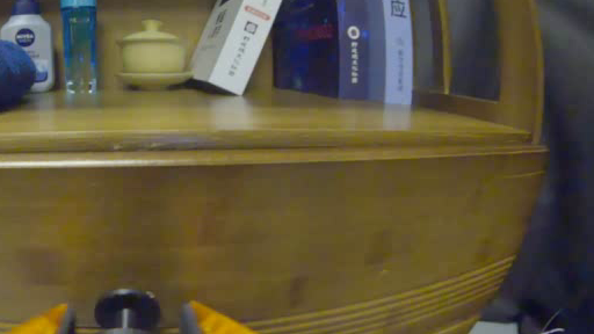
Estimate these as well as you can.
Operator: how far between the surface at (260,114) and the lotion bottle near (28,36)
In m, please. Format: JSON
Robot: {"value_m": 0.304}
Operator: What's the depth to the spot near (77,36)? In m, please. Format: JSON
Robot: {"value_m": 0.325}
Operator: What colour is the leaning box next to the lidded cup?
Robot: The leaning box is mostly white.
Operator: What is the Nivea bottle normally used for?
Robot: Holding skin care lotion
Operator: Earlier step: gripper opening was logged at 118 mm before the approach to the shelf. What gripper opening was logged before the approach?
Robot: The logged gripper opening was 118 mm.
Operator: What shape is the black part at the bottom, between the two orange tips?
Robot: It's round, like a disc.
